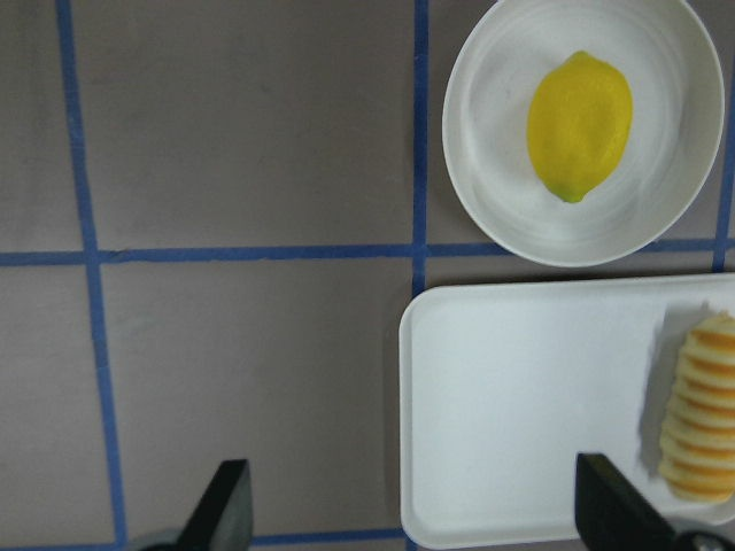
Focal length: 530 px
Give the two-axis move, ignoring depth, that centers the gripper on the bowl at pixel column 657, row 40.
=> Just 18.8 cm right and 19.7 cm up.
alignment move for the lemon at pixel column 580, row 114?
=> Move the gripper 11.8 cm right and 13.8 cm up.
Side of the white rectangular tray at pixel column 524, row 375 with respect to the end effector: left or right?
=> Looks like right.
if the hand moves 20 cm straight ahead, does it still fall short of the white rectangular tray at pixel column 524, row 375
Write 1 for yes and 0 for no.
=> 1
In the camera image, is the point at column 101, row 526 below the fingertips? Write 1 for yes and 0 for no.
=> 1.
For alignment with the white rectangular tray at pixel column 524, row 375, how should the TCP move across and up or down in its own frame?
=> Aligning the claw with the white rectangular tray at pixel column 524, row 375 in the tool frame takes 11.0 cm right and 5.2 cm down.
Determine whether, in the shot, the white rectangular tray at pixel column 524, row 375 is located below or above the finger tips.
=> In the shot, the white rectangular tray at pixel column 524, row 375 is above the finger tips.
